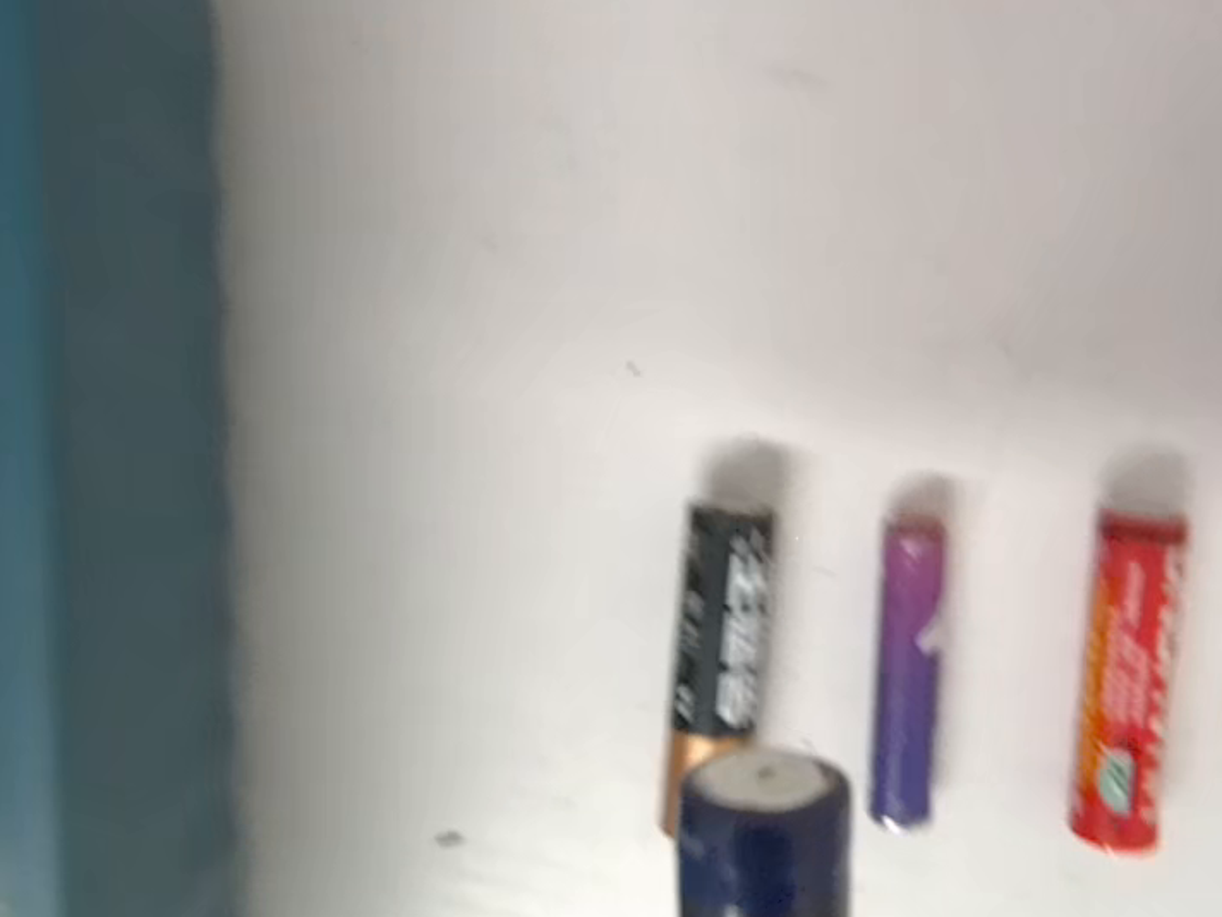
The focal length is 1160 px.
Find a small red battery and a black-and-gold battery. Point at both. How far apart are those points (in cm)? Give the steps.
Small red battery: at (1135, 543), depth ≈ 16.4 cm
Black-and-gold battery: at (723, 622), depth ≈ 16.6 cm
Gap in the image plane ≈ 5.9 cm
Depth gap = 16.6 - 16.4 = 0.2 cm
Distance = sqrt(gap in the image plane^2 + depth gap^2) = sqrt(5.9^2 + 0.2^2) = 5.9 cm
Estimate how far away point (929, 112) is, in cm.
17.2
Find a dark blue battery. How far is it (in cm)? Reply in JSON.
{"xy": [769, 807], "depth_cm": 7.9}
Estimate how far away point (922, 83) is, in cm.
17.2
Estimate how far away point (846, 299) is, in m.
0.175
